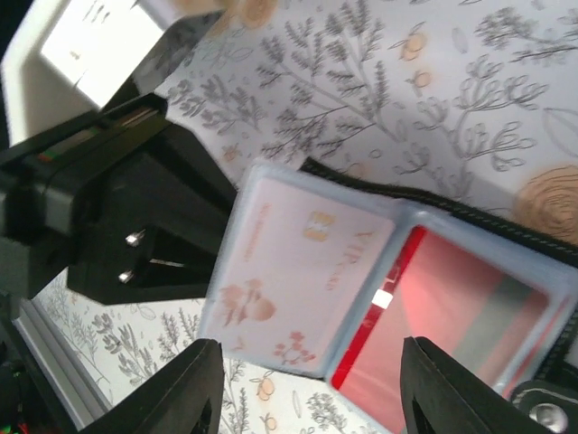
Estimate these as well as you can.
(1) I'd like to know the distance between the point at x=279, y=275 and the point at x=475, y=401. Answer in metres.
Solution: 0.100 m
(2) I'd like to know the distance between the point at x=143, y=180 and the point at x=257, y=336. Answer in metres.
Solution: 0.079 m
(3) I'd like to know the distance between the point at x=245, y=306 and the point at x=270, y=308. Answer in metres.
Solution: 0.010 m
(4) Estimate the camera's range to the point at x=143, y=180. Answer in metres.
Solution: 0.140 m
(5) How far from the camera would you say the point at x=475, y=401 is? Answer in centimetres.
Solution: 5.9 cm
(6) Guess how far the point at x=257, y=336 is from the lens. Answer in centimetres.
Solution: 16.6 cm
